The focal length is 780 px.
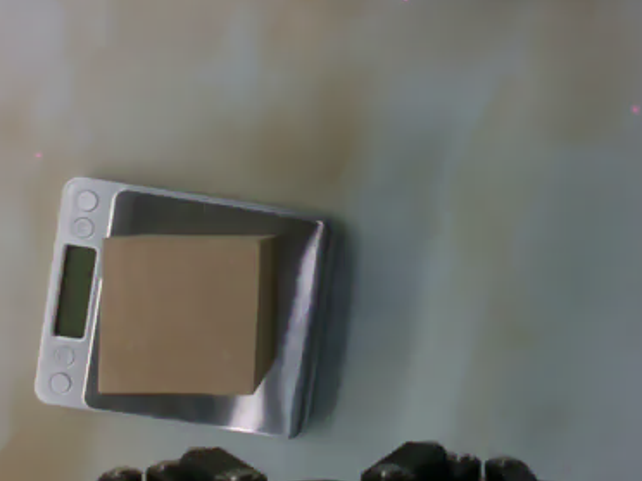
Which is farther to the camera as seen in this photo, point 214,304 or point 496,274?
point 496,274

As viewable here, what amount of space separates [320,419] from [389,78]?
0.163m

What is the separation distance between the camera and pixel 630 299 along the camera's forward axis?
35.6 centimetres

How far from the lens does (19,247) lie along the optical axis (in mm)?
374

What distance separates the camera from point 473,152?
0.359m

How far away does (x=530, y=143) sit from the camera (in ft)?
1.171

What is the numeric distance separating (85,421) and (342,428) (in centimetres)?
12.2

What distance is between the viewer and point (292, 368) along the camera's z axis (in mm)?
350

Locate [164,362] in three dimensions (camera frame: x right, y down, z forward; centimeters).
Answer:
(-6.0, 4.7, 30.0)

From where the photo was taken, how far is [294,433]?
0.352 meters

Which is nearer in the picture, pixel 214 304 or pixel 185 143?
pixel 214 304

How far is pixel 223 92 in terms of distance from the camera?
0.365 m

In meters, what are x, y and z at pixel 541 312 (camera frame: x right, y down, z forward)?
(0.102, 0.033, 0.359)

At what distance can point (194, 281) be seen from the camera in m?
0.298

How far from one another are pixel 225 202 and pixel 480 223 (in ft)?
0.388

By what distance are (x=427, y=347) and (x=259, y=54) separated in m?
0.158

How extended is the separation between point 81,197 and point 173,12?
0.096 metres

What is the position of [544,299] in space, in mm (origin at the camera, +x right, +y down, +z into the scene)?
(103, 27, 359)

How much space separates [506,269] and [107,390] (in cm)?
18.3

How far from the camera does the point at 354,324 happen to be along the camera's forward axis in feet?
1.198
